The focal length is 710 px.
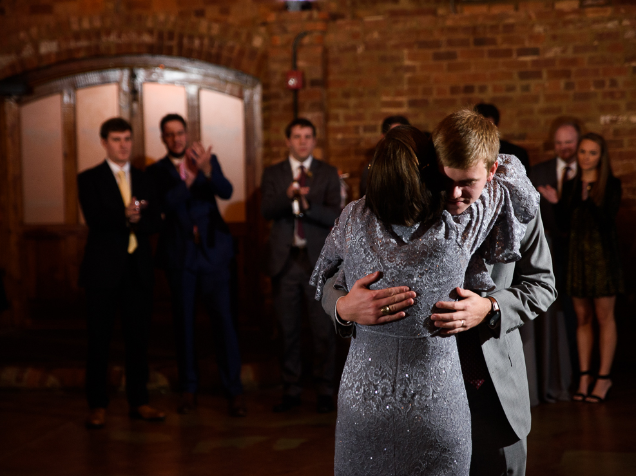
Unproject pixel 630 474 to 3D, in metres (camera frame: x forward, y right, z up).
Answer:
(3.31, 1.45, -1.10)

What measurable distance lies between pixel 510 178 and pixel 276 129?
4059mm

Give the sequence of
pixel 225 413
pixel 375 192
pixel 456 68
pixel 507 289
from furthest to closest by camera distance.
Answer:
1. pixel 456 68
2. pixel 225 413
3. pixel 507 289
4. pixel 375 192

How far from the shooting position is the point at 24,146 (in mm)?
6489

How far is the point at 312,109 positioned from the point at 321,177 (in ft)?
4.10

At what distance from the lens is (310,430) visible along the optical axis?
13.5 ft

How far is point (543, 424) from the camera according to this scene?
407 centimetres

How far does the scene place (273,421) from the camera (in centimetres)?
433

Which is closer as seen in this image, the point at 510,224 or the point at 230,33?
the point at 510,224

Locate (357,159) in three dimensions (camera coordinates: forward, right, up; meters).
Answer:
(5.73, 0.32, 0.63)

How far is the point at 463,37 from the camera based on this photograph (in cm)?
553

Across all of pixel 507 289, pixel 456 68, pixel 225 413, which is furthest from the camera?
pixel 456 68

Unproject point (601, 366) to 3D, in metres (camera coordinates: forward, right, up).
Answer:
(4.53, 1.81, -0.82)

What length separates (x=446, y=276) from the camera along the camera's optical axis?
170cm

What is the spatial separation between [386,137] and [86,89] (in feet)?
17.3

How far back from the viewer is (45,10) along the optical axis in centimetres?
615

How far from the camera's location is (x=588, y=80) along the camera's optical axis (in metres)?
5.37

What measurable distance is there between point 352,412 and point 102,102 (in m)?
5.25

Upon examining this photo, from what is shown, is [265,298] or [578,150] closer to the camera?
[578,150]

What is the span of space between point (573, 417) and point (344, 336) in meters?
2.74

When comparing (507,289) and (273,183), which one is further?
(273,183)

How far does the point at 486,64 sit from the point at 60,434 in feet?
13.1

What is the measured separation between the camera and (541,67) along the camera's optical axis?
17.9 feet
